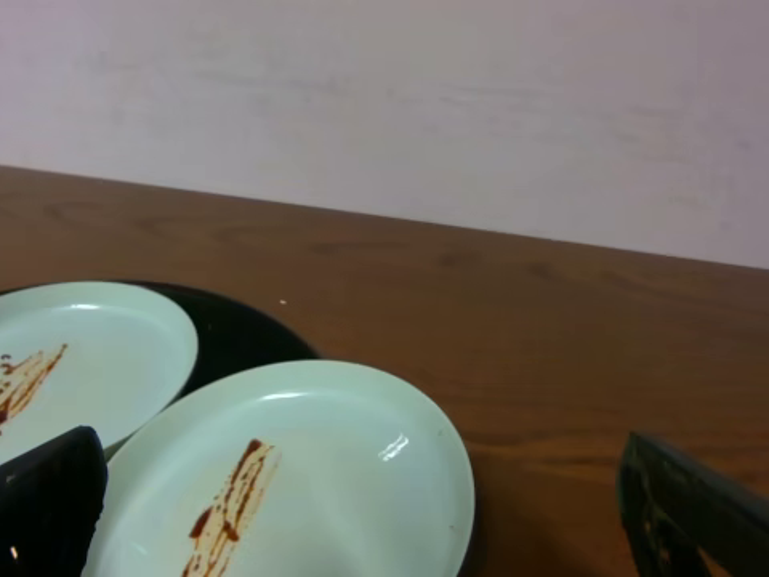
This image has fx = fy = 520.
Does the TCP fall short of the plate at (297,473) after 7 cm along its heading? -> Yes
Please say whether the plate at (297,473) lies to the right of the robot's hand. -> No
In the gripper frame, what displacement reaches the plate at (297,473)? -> Left: 3.1 cm, down: 13.1 cm, forward: 13.4 cm
